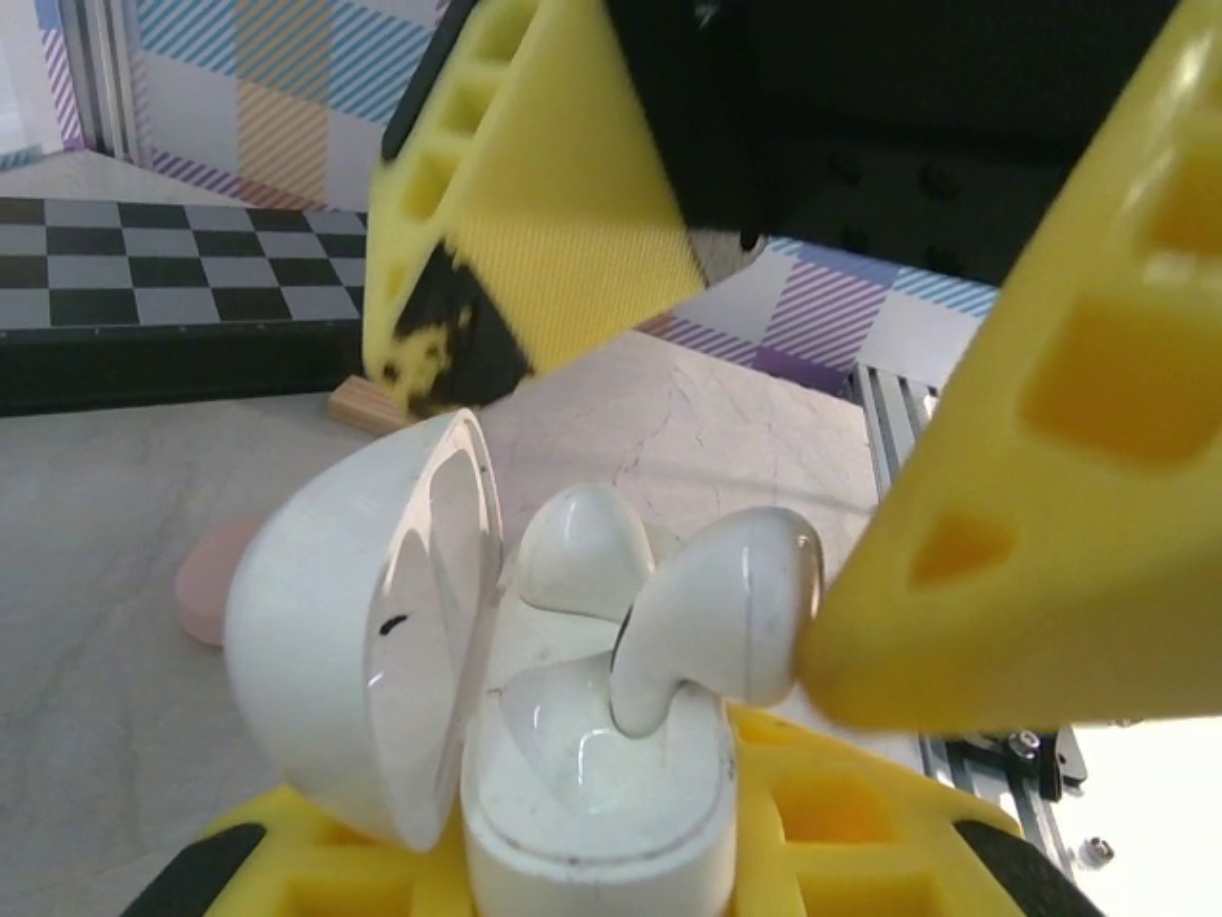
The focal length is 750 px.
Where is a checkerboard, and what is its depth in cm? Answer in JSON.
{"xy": [83, 262], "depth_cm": 43.3}
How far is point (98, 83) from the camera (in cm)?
66.5
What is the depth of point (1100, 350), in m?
0.048
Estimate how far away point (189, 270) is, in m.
0.456
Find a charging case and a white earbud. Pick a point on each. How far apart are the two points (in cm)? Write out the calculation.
Charging case: pixel (367, 682), depth ≈ 4.9 cm
White earbud: pixel (715, 621), depth ≈ 5.6 cm
Gap in the image plane ≈ 2.4 cm
Depth gap = 5.6 − 4.9 = 0.7 cm
Straight-line distance = √(gap in the image plane² + depth gap²) = √(2.4² + 0.7²) = 2.5 cm
